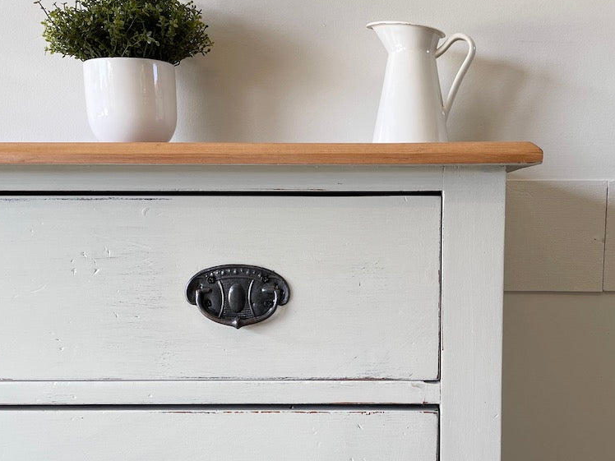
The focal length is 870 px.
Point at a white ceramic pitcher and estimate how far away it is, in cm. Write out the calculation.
Location: (416, 83)
Endpoints: (410, 141), (420, 25)
Span in pixels = √((420 - 410)² + (141 - 25)²) = 116 px
Real span ≈ 13.8 cm
Distance = focal length × real span / span in pixels = 870 × 13.8 / 116 = 103.5 cm
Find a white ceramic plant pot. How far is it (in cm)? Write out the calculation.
Location: (131, 99)
Endpoints: (84, 74), (175, 122)
Span in pixels = √((175 - 84)² + (122 - 74)²) = 103 px
Real span ≈ 11.7 cm
Distance = focal length × real span / span in pixels = 870 × 11.7 / 103 = 98.8 cm
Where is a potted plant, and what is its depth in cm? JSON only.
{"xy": [127, 49], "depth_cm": 99.9}
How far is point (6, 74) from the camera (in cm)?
113.5
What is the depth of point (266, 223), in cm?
81.5
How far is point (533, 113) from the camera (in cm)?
113.5
